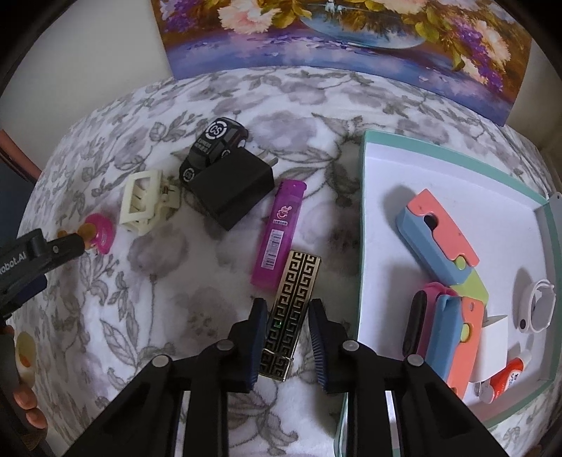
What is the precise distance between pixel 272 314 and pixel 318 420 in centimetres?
8.5

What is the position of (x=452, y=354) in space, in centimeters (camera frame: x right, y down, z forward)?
(9.0, 5.7, 7.9)

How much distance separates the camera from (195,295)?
0.14 meters

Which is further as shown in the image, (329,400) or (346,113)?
(346,113)

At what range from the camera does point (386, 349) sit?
120mm

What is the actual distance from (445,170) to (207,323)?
0.24 meters

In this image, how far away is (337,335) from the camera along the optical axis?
85 mm

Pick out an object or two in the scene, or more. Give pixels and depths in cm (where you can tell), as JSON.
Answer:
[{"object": "black charger", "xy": [235, 190], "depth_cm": 13.6}, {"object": "purple lighter", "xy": [279, 236], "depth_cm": 14.3}, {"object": "black toy car", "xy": [214, 144], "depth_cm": 15.2}, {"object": "flower painting", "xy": [351, 42]}, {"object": "cream hair clip", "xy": [141, 200], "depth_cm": 15.3}]

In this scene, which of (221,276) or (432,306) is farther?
(221,276)

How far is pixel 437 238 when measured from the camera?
0.392 ft

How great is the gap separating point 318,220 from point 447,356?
0.12 m

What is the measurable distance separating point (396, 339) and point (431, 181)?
0.447 ft

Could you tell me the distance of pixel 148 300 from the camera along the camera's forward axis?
0.15 m

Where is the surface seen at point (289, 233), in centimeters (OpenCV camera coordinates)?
(0.3, -0.9, 14.4)

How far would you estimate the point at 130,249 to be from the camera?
162 mm

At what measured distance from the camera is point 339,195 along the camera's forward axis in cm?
15.9

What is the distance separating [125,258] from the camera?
0.16 meters

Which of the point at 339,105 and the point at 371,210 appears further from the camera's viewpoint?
the point at 339,105
